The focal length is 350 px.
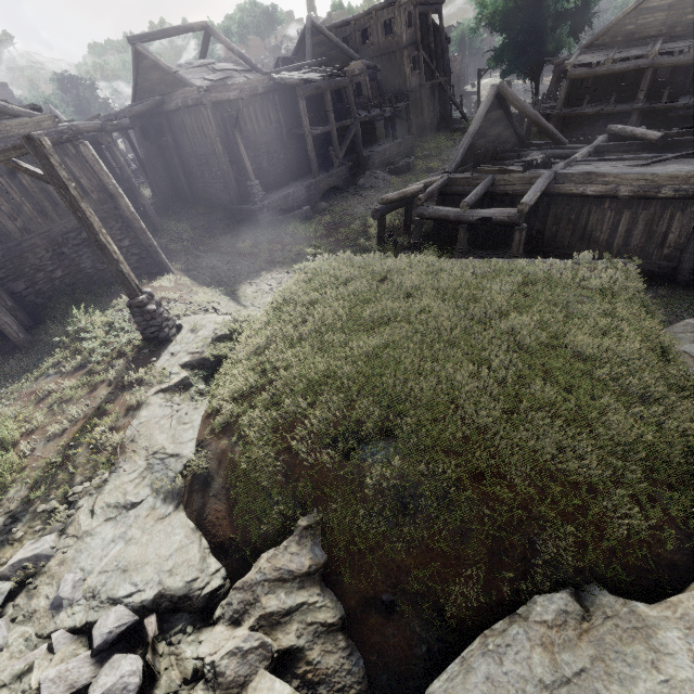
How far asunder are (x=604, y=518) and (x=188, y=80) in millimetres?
24978

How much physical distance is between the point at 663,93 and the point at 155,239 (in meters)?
33.0

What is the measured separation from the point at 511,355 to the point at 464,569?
3255mm

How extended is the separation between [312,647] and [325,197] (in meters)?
23.8

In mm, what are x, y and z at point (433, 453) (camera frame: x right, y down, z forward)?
(1216, 1507, 4895)

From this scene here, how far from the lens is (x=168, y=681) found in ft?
13.7

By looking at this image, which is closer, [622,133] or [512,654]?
[512,654]

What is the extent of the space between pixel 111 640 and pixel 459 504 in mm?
4556

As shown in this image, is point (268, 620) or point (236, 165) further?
point (236, 165)

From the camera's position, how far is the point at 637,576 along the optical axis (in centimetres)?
400

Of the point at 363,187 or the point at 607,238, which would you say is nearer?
the point at 607,238

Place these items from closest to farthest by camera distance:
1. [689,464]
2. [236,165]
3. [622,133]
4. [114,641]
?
[114,641], [689,464], [622,133], [236,165]

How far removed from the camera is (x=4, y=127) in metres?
10.4

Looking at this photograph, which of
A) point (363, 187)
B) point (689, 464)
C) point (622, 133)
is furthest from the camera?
point (363, 187)

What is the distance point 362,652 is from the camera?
4.29 metres

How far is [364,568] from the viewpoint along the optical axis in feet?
15.0

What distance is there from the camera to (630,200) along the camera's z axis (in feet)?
39.7

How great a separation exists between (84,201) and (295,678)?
927 centimetres

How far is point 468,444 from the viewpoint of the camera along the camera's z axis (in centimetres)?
495

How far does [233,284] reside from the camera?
16125mm

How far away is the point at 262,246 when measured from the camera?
19.0 metres

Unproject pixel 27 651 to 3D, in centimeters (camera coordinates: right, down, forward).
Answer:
(-379, 361, 411)

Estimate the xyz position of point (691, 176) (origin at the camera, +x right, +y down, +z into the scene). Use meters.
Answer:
(10.75, -5.33, 10.84)
